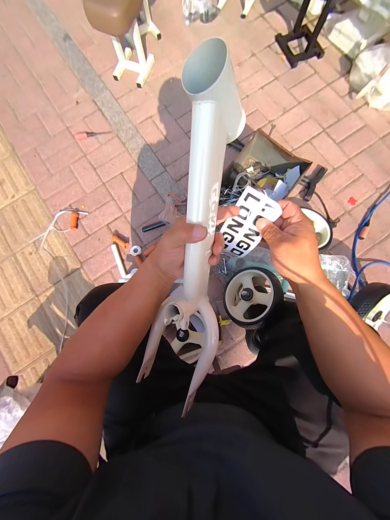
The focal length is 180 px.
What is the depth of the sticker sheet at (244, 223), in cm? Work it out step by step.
Endpoints: (266, 194), (229, 254)
Physical size ≈ 12.2 cm
Apparent size = √((266 - 229)² + (254 - 194)²) = 70 px
Depth = focal length · physical size / apparent size = 180 · 12.2 / 70 = 31.4 cm
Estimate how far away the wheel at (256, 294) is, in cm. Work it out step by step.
Endpoints: (253, 267), (253, 329)
Physical size ≈ 24.4 cm
Apparent size = 329 - 267 = 62 px
Depth = focal length · physical size / apparent size = 180 · 24.4 / 62 = 70.8 cm
